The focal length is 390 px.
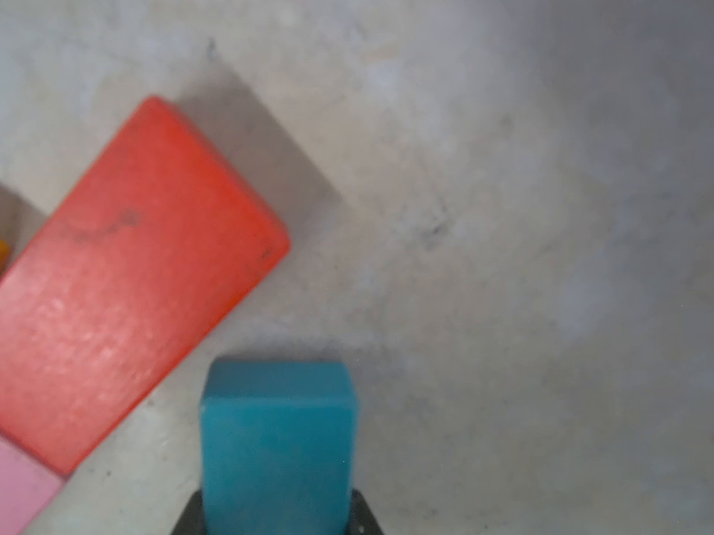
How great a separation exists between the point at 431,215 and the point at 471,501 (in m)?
0.07

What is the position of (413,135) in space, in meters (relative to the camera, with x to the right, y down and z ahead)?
(0.009, -0.022, 0.072)

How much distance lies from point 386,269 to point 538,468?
62 mm

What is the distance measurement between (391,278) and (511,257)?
0.078 feet

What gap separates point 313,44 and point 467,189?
3.7 cm

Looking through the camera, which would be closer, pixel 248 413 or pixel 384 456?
pixel 248 413

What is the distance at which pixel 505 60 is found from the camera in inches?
2.84

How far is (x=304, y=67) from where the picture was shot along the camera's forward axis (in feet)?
0.21

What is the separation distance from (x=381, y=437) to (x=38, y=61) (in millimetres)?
95

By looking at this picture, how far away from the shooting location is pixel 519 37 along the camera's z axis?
72 mm

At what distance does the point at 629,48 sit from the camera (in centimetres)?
7.6

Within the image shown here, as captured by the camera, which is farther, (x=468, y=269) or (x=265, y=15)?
(x=468, y=269)

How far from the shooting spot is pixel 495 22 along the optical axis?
70 mm

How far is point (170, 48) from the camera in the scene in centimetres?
5.9

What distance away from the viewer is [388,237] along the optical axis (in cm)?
7.7

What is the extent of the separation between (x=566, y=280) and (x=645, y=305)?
0.060 ft

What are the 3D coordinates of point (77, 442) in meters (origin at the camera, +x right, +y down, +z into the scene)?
(-0.050, 0.030, 0.062)

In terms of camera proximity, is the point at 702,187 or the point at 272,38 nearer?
the point at 272,38

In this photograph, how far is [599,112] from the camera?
7.9 cm

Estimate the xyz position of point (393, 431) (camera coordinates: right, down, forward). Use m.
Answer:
(0.007, 0.035, 0.092)

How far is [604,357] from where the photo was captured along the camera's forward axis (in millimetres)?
96
